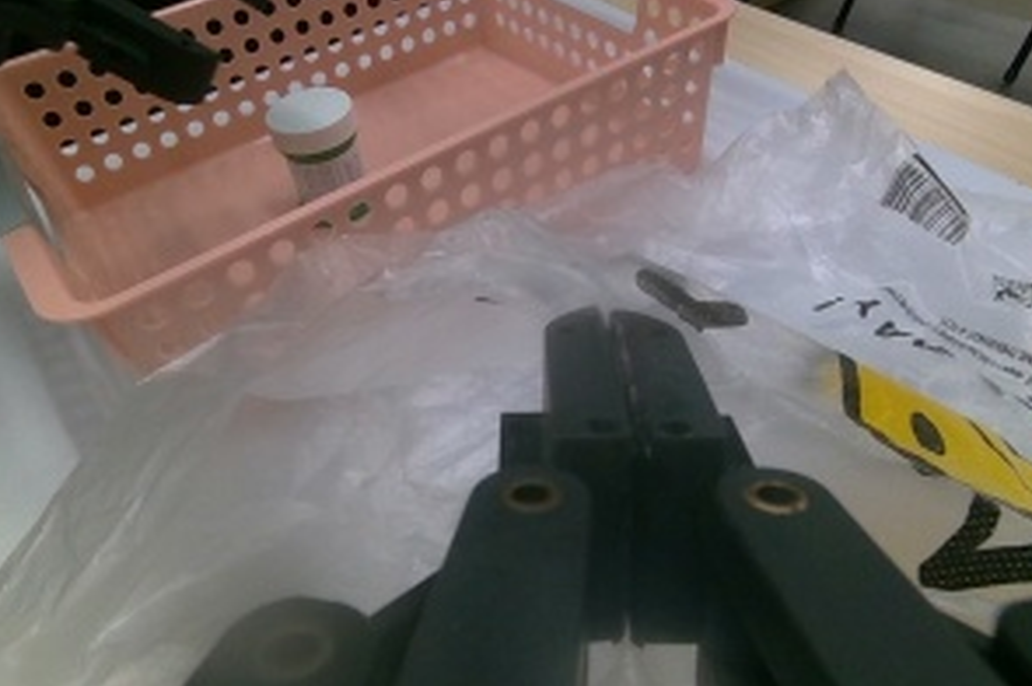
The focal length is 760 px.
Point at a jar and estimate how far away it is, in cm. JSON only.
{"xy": [320, 138], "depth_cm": 34.3}
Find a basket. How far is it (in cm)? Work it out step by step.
Pixel: (376, 225)
Edges: (4, 241), (728, 0)
Span in pixels = √((728 - 4)² + (241 - 0)²) = 763 px
True span ≈ 29.6 cm
Depth = focal length × true span / span in pixels = 760 × 29.6 / 763 = 29.5 cm
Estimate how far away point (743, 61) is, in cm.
46.8
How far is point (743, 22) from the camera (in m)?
0.506
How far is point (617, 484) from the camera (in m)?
0.079
